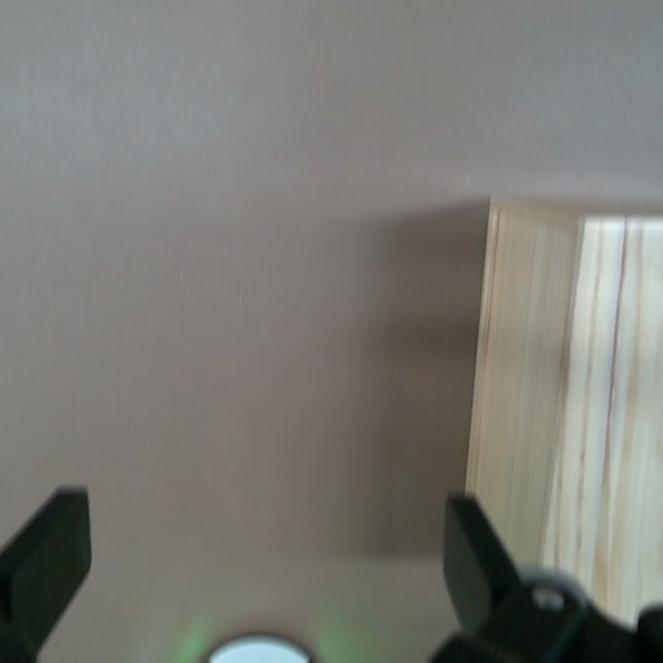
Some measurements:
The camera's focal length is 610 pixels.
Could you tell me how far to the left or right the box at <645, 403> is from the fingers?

right by 24.9 cm

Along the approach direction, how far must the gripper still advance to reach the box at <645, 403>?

25.8 cm

